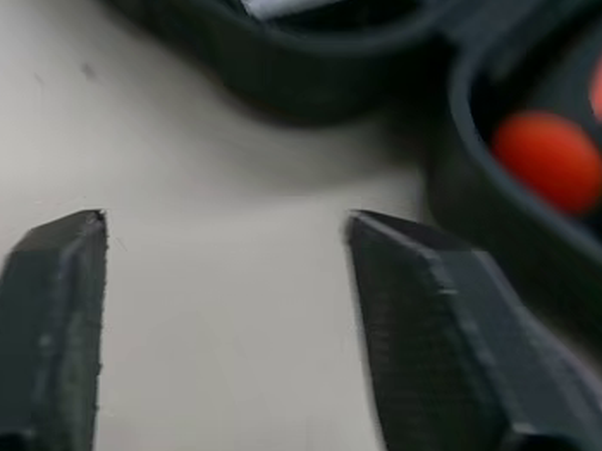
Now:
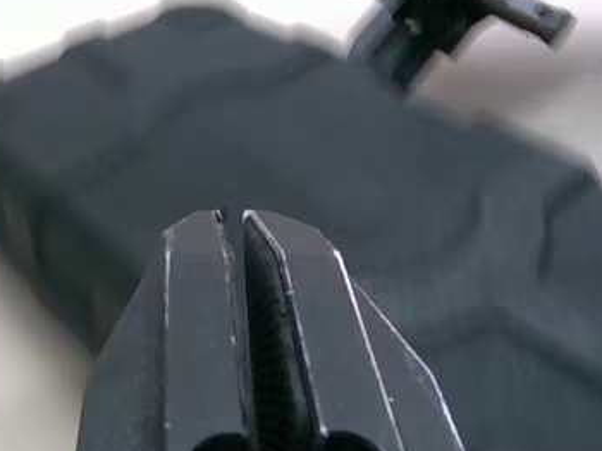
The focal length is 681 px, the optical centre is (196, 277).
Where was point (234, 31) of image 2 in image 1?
out of view
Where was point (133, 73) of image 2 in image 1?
out of view
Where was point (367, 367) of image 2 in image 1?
moved
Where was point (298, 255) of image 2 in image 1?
moved
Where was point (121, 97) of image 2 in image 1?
out of view
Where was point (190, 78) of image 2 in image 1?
out of view
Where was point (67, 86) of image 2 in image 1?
out of view
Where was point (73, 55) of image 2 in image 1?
out of view
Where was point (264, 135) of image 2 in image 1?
out of view
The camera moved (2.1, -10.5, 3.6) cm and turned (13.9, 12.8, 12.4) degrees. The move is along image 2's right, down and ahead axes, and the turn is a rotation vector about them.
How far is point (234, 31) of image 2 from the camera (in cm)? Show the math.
Match in image 1: out of view, so can't triangulate
Estimated depth ≈ 25.4 cm
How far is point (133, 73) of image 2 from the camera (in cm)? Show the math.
Match in image 1: out of view, so can't triangulate
Estimated depth ≈ 23.6 cm
